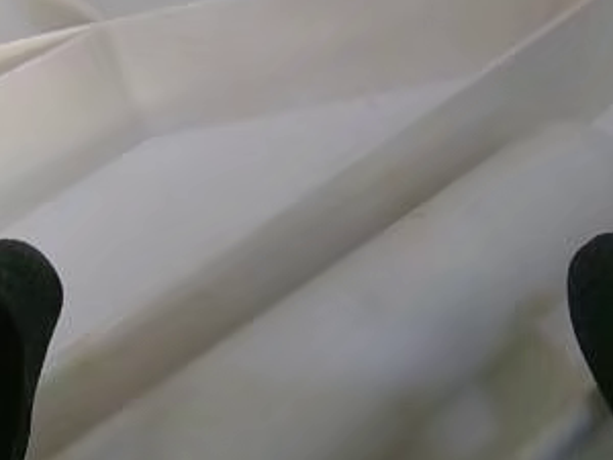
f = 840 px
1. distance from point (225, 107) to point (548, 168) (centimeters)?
6.7 cm
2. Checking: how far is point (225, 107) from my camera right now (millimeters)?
170 mm
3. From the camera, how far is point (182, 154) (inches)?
6.7 in
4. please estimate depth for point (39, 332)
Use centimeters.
9.5 cm
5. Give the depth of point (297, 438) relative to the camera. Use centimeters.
11.0 cm
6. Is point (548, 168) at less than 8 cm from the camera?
no
